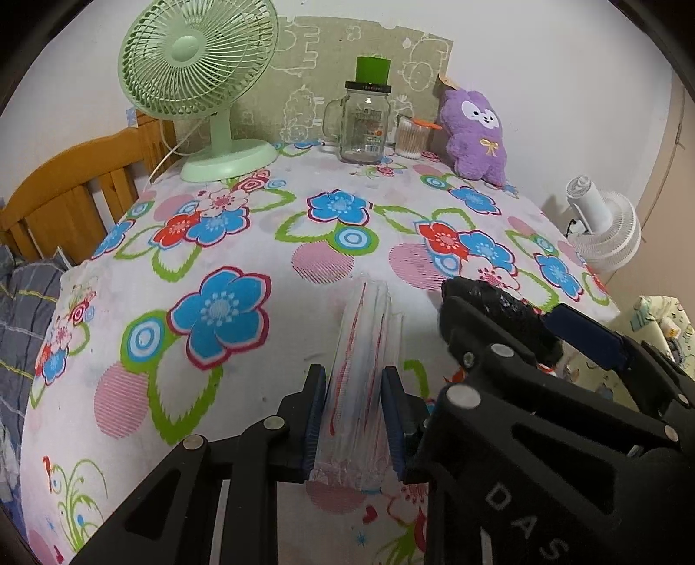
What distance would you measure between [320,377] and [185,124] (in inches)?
23.05

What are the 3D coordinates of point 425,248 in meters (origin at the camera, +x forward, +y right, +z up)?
(0.254, 0.075, 0.055)

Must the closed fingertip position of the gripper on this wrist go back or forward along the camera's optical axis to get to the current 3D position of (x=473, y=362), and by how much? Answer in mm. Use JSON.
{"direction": "back", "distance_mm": 54}

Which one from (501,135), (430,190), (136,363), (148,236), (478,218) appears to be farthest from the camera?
(501,135)

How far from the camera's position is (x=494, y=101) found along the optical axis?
0.412m

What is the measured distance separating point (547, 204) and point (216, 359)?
0.935 meters

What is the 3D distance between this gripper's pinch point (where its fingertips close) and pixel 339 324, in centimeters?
6.0

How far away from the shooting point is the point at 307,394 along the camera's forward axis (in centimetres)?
9.3

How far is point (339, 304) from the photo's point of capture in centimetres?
19.8

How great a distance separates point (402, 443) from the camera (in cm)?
7.0

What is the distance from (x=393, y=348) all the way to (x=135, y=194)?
68.1 centimetres

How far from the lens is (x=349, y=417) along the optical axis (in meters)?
0.099

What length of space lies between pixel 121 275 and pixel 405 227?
12.05 inches

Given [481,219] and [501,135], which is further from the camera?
[501,135]

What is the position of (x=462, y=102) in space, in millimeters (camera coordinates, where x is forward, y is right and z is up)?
(372, 216, 386)

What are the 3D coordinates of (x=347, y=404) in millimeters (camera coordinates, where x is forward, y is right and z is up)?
(101, -1, -40)

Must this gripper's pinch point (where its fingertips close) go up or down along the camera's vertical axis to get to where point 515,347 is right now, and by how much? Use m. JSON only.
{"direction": "up", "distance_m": 0.022}

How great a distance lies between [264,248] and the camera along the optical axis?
23.3cm

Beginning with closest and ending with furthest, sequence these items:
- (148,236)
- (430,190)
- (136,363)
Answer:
(136,363) → (148,236) → (430,190)

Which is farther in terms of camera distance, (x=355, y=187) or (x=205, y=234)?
(x=355, y=187)

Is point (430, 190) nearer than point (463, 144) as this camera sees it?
Yes

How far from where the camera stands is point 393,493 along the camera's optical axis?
116 mm

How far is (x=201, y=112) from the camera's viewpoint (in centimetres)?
24.0

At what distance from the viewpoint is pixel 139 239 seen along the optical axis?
0.234 m

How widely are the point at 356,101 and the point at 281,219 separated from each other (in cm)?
23.5

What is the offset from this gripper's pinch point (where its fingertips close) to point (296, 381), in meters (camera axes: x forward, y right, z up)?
(0.025, -0.032, -0.012)

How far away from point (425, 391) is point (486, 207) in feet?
1.038
